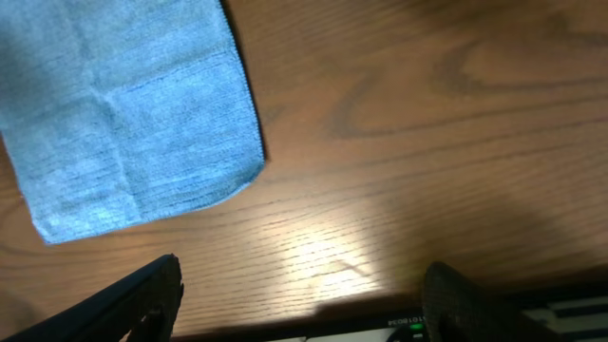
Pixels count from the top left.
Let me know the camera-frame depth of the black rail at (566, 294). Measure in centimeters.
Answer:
Roughly 22.4 cm.
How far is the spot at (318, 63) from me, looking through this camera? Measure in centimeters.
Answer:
Roughly 25.4 cm.
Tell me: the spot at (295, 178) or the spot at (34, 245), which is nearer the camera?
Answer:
The spot at (295, 178).
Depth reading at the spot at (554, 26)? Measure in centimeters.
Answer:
Roughly 21.6 cm.
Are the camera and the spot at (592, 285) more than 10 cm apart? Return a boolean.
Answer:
True
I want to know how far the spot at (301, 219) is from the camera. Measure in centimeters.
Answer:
Roughly 28.3 cm.
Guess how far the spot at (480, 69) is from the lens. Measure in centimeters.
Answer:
Roughly 23.1 cm.
